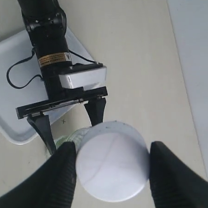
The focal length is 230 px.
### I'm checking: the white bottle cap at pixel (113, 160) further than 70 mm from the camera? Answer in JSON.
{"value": true}

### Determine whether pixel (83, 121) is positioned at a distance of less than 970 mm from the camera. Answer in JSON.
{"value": true}

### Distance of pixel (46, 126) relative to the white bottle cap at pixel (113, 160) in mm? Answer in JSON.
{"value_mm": 244}

